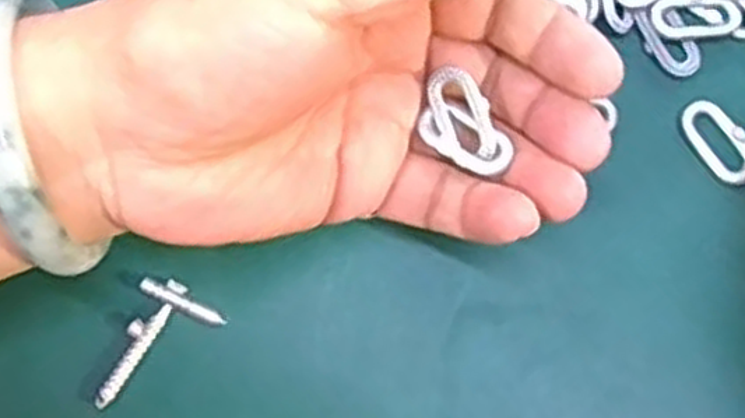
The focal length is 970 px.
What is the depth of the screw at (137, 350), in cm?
26.0
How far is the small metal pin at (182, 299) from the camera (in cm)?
26.4
